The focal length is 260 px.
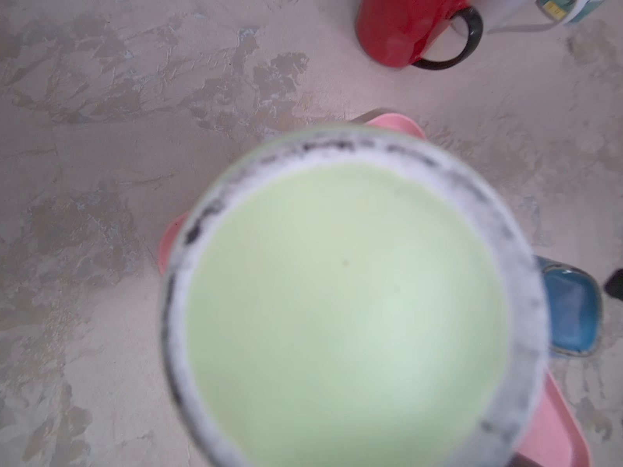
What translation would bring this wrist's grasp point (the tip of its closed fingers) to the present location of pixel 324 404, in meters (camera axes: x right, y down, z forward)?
(0.009, 0.016, 0.011)

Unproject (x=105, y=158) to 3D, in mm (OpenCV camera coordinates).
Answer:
(-179, -61, 219)

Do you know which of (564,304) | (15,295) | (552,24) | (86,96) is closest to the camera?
(564,304)

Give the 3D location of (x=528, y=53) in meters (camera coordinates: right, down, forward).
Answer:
(0.261, -0.203, 0.317)

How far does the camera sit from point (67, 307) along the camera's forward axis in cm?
20.4

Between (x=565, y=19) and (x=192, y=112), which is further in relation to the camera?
(x=565, y=19)

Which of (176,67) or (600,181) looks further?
(600,181)

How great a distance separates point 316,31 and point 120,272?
286 mm

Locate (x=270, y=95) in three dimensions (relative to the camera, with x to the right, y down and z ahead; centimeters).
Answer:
(-4.1, -12.7, 25.2)

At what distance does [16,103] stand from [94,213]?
11.2cm

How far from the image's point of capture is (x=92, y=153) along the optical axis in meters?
0.218

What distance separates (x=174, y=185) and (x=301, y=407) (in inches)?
8.29

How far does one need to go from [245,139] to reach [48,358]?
9.00 inches

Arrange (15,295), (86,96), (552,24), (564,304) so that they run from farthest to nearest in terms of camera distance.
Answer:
(552,24) > (86,96) > (15,295) > (564,304)

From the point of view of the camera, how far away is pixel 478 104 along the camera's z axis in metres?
0.296

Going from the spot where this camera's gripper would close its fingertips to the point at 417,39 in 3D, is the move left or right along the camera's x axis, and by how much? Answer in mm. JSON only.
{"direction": "right", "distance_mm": 102}

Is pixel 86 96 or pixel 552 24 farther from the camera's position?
pixel 552 24

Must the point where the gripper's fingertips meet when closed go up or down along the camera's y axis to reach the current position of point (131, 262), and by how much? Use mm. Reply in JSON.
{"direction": "up", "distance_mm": 26}

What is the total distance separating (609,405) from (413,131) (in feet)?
1.101

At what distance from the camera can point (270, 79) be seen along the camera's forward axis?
0.832 feet

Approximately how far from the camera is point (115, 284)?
21.2cm

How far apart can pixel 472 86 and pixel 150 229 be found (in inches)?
14.35

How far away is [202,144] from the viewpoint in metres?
0.235

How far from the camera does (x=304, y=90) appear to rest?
259 mm

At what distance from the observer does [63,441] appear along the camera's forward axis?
19.5 cm

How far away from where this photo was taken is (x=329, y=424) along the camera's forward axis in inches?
4.24

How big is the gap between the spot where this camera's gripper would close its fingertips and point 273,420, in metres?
0.026
